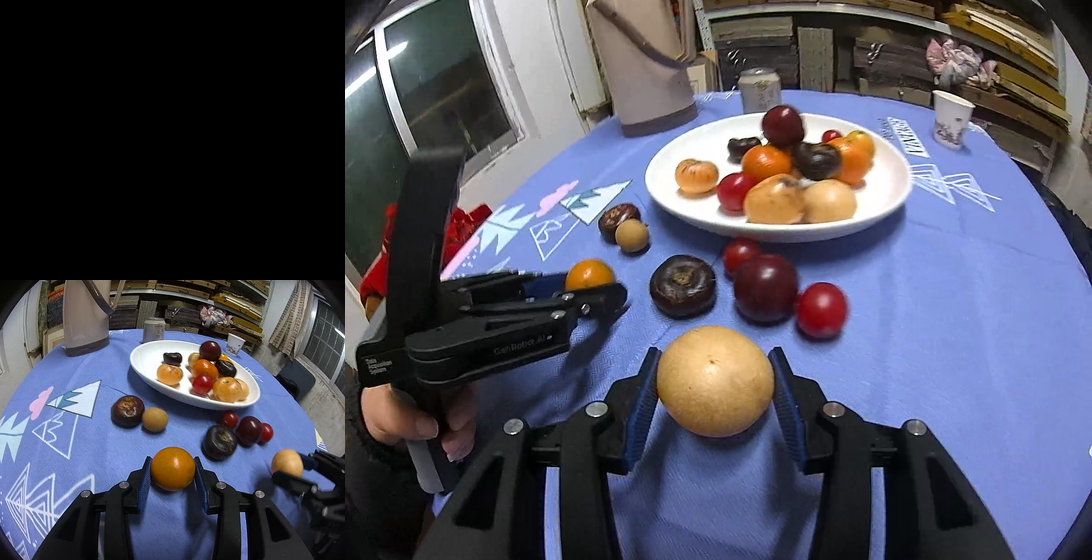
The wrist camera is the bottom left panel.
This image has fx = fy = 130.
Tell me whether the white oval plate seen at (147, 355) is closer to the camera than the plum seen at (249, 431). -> No.
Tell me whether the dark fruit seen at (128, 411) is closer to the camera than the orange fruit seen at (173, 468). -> No.
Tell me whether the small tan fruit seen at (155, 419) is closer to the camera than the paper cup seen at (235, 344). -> Yes.
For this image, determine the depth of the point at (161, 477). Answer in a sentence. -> The point at (161, 477) appears at a camera distance of 3.7 in.
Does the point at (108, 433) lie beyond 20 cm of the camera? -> No.
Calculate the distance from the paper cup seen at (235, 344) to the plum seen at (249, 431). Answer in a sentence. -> The estimated distance from the plum seen at (249, 431) to the paper cup seen at (235, 344) is 17.1 in.
